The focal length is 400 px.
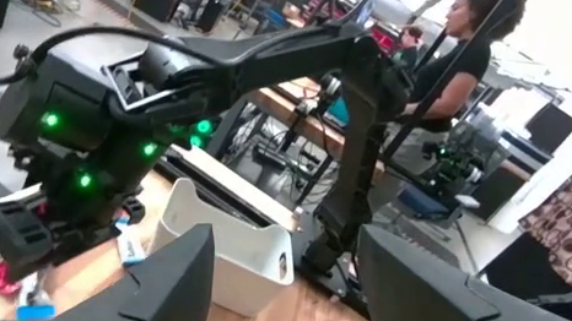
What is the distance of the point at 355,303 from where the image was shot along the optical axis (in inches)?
27.21

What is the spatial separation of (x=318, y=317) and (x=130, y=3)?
17.557 feet

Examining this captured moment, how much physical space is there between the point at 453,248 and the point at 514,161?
38.39 inches

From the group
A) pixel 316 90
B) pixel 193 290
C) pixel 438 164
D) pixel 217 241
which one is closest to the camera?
pixel 193 290

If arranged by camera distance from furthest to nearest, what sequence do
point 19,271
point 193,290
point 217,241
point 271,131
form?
point 271,131
point 217,241
point 19,271
point 193,290

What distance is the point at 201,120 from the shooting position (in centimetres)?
33.9

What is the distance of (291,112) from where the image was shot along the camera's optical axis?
1.687m

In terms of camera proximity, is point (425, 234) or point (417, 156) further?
point (425, 234)

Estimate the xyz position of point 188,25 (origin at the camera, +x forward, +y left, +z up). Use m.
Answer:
(5.487, 1.359, 1.878)

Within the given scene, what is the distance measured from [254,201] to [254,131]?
2113mm

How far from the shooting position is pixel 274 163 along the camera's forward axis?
9.139 ft

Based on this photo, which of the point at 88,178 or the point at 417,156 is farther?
the point at 417,156

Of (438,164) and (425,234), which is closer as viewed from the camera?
(438,164)

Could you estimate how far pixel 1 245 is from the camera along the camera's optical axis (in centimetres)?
27.9

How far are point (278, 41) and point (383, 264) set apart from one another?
32.6 centimetres

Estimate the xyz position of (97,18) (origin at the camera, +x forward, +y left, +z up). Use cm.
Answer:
(398.4, 193.9, 145.9)

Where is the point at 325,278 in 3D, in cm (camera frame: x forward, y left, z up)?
(69.6, -6.9, -20.7)

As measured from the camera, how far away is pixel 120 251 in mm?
495

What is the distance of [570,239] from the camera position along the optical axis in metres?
3.154

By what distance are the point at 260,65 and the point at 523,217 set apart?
13.358 feet

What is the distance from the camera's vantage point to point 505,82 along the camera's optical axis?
4.772m

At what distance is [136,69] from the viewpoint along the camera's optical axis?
33.5 centimetres

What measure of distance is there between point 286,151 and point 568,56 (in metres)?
3.460
